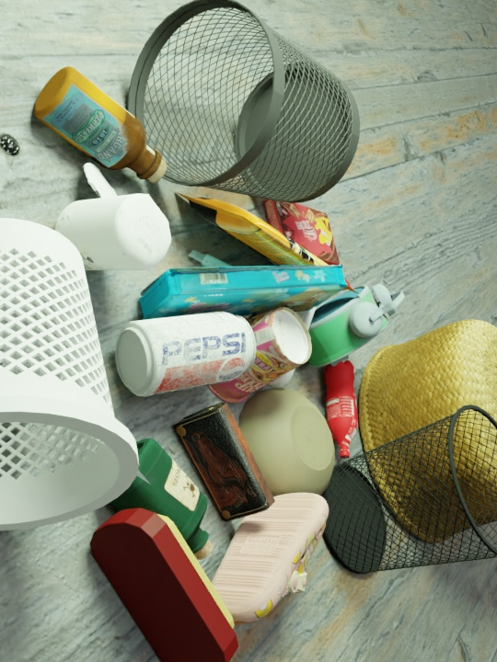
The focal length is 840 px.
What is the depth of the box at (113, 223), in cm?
89.2
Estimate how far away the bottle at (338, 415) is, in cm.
114.7
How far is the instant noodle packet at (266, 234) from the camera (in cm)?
107.4
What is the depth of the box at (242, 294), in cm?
96.3
